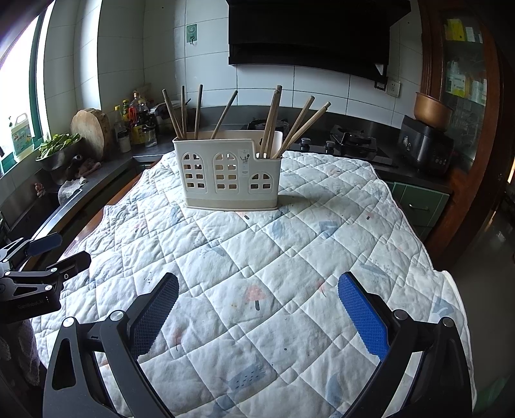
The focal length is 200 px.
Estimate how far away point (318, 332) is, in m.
0.204
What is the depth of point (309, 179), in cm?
50.1
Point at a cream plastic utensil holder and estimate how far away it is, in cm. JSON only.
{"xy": [222, 174], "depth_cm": 34.7}
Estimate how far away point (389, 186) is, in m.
0.683
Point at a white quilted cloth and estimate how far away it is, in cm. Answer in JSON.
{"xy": [295, 357], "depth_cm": 18.0}
